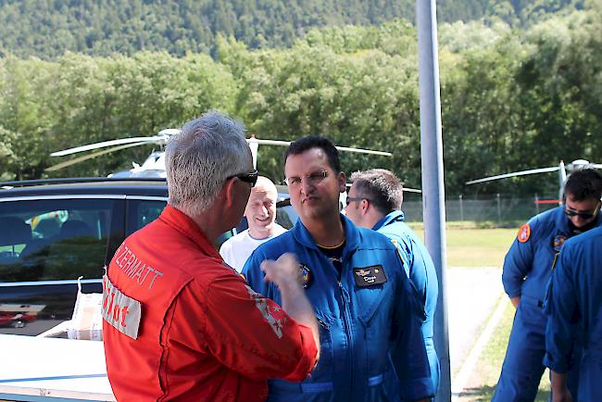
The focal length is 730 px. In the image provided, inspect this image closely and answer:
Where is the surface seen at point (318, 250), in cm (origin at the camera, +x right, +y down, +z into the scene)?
(7, 20, 293)

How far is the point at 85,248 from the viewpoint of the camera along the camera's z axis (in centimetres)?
582

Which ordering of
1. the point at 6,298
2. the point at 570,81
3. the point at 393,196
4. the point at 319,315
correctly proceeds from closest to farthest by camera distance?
the point at 319,315 → the point at 393,196 → the point at 6,298 → the point at 570,81

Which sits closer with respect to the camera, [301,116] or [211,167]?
[211,167]

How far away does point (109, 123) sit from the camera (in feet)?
185

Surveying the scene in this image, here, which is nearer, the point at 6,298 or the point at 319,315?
the point at 319,315

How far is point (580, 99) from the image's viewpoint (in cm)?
4772

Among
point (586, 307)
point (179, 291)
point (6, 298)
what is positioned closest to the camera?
point (179, 291)

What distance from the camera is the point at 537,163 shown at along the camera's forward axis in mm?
49969

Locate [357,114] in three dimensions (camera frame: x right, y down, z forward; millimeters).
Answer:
(4172, -6448, 54594)

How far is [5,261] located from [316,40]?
71.3m

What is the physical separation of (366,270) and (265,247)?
0.42m

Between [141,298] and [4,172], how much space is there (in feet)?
185

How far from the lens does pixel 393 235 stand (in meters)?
4.02

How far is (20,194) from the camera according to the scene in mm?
5895

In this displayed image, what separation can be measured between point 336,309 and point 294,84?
52597mm

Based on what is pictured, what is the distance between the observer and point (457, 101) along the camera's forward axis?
172ft

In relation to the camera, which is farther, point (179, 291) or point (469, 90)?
point (469, 90)

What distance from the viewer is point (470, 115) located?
171ft

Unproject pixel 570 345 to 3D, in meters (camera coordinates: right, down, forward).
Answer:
(1.31, 0.70, 3.56)

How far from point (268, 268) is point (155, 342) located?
368 mm

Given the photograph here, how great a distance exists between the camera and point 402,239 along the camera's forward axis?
4.00 meters

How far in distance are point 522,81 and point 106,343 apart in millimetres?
50687
